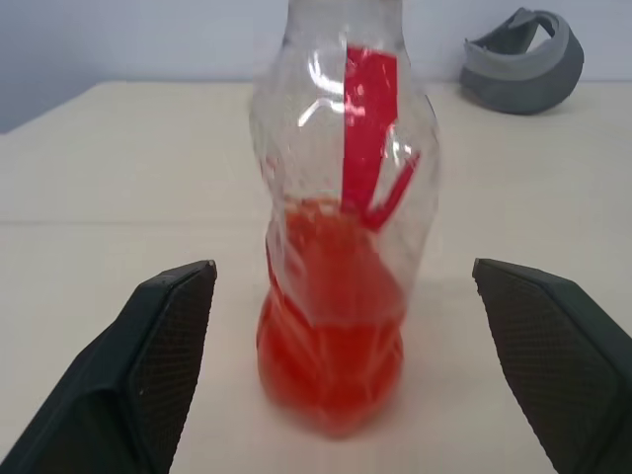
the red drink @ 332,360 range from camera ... 127 millimeters
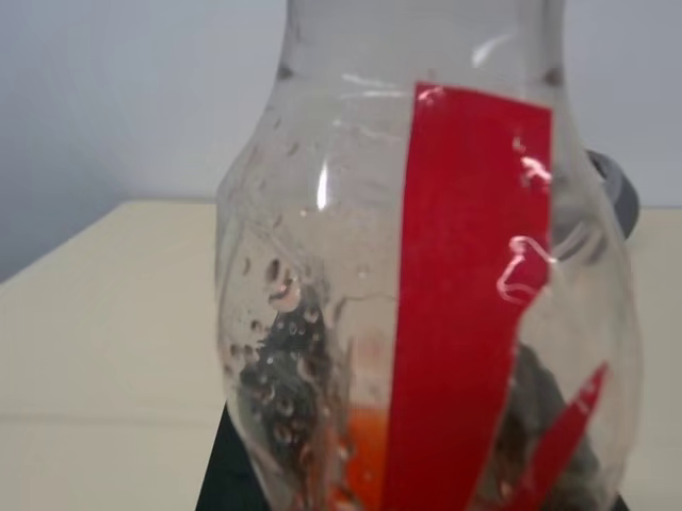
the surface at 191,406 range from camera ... 278 millimeters
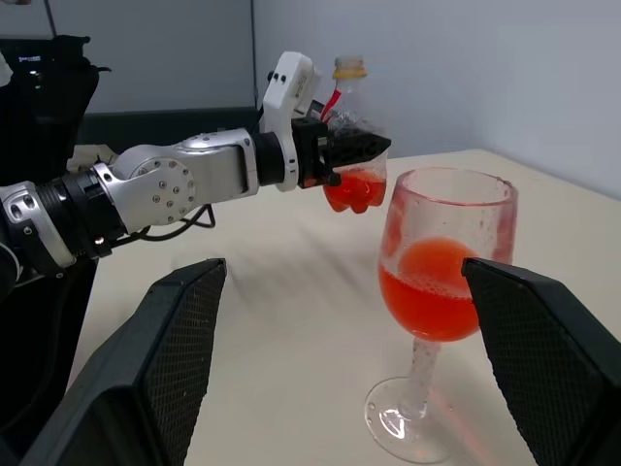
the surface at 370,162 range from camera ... 365 millimeters
